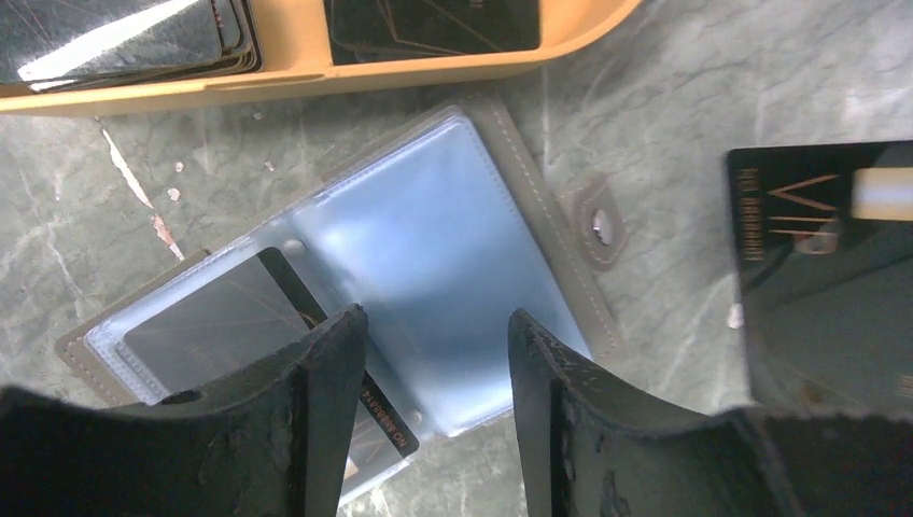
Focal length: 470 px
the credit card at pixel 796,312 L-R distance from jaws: Right: 0.084 m
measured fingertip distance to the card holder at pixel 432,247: 0.022 m
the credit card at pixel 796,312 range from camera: 0.104 m
